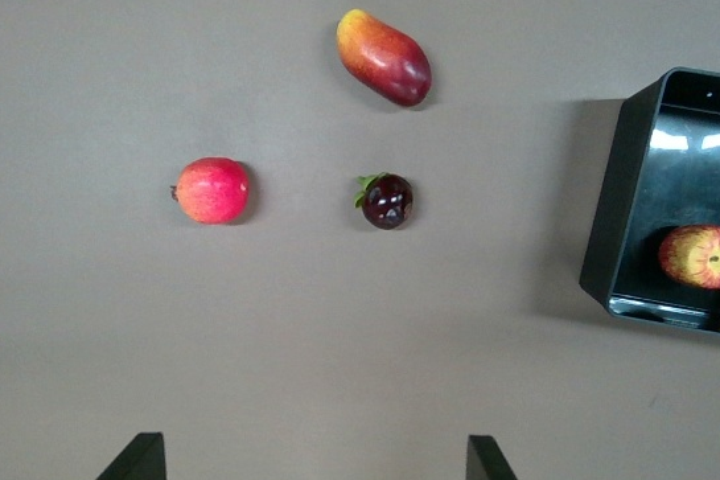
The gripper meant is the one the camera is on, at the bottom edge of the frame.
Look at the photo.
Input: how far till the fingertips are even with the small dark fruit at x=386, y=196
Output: About 40.0 centimetres.
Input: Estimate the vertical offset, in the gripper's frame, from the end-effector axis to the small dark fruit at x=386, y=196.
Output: 10.4 centimetres up.
